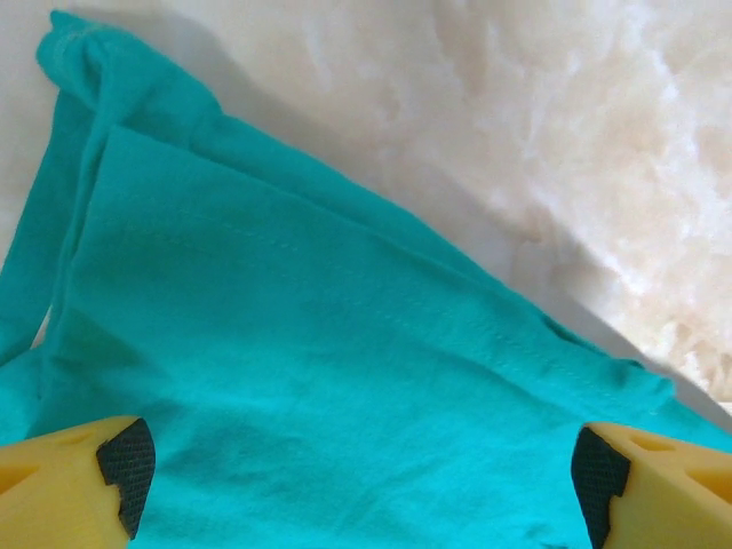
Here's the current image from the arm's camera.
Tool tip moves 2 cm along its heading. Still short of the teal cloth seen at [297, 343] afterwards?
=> yes
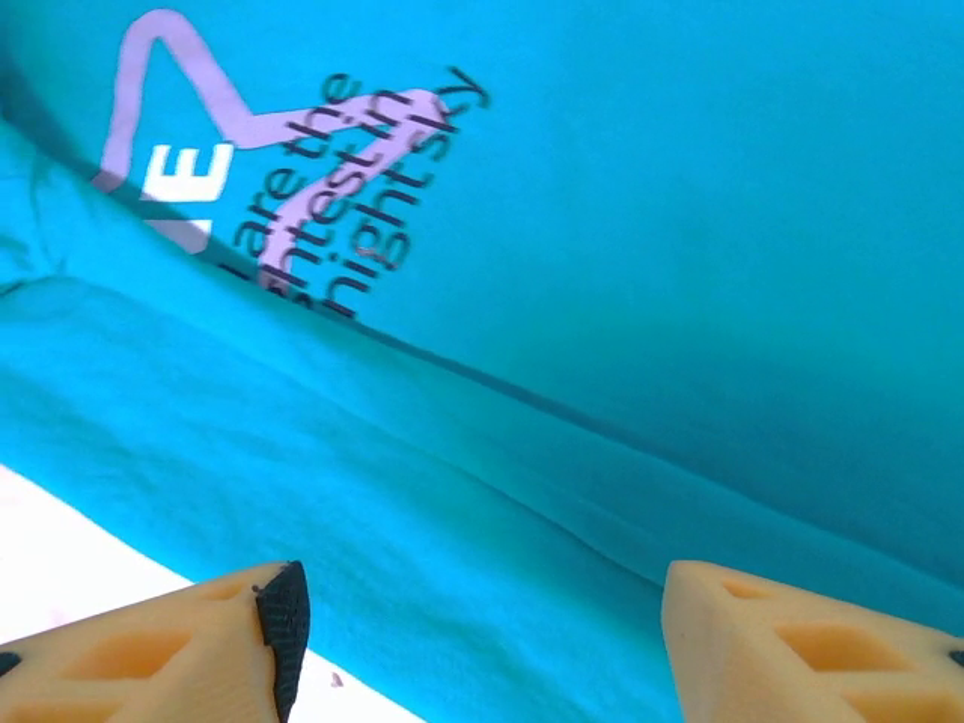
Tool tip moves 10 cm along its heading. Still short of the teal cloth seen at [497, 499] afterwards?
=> no
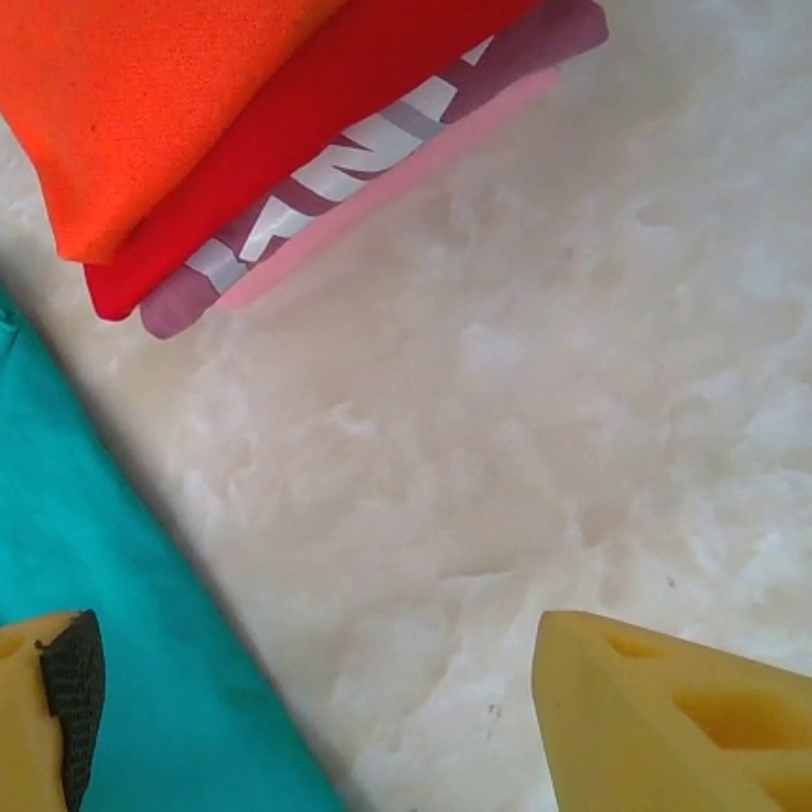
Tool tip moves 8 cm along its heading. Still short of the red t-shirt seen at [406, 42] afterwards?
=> yes
